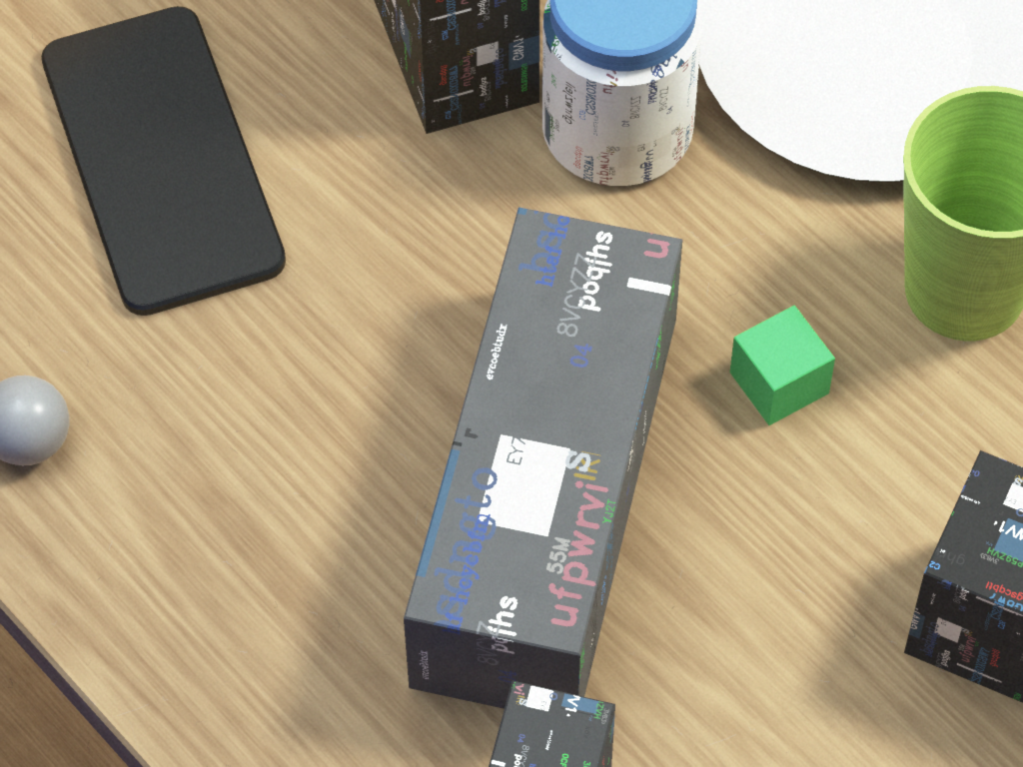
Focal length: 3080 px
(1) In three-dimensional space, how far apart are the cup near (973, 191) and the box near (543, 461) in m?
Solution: 0.25 m.
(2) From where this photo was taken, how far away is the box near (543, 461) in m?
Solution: 1.29 m.
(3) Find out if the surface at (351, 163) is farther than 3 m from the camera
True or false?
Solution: False.
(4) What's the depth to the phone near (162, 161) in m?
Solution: 1.44 m.
